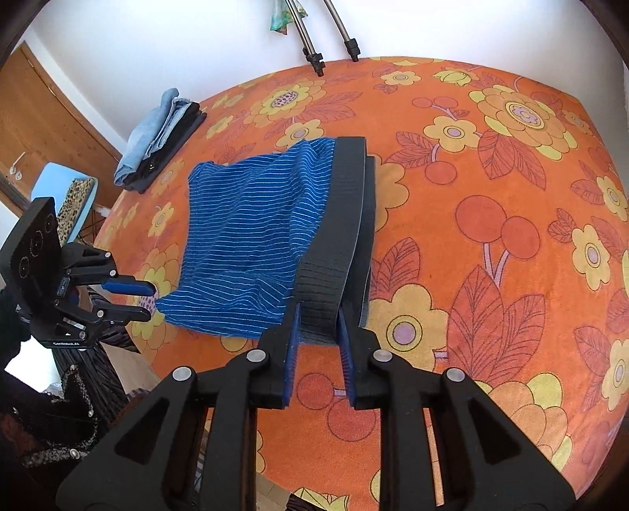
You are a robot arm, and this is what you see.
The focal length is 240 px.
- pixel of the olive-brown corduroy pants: no olive-brown corduroy pants in view
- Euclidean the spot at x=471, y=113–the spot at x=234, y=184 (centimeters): 31.6
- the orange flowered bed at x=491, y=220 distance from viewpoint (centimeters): 16.8
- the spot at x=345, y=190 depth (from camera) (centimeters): 19.2
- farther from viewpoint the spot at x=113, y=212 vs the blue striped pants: spot at x=113, y=212
